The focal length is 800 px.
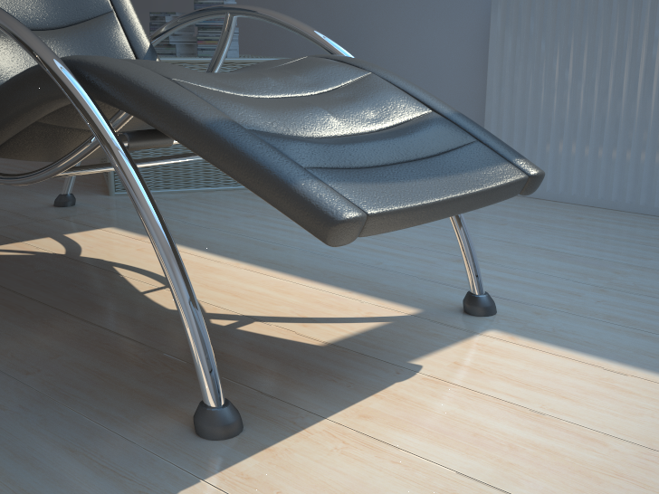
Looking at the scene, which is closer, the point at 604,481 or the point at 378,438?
the point at 604,481

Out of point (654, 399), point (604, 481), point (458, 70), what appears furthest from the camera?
point (458, 70)

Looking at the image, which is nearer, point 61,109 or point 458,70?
point 61,109

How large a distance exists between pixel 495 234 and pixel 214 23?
4.84ft

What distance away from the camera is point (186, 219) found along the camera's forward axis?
269 cm

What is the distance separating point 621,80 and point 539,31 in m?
0.37

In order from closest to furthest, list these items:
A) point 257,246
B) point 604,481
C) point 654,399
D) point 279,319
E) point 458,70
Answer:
point 604,481 < point 654,399 < point 279,319 < point 257,246 < point 458,70

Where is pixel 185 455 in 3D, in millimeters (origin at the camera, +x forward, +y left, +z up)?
(1161, 209, -302)

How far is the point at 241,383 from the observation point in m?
1.41

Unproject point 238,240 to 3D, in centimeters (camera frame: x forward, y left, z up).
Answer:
(242, 27, 2)

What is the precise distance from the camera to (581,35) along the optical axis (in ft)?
9.41

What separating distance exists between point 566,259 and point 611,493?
4.07 ft

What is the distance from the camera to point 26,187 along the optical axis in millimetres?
3233

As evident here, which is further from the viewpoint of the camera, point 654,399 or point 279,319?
point 279,319

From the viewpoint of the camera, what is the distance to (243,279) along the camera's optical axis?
2.02 meters

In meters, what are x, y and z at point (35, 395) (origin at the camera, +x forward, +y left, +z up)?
(1.36, 0.49, -0.25)

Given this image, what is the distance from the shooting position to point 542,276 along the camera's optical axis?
2065 mm

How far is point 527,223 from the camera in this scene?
8.75 feet

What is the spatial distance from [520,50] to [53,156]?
6.09 feet

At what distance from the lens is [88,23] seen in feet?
7.36

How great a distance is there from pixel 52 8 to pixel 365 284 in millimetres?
1133

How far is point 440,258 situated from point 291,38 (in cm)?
211

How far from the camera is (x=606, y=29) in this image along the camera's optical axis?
9.22 ft
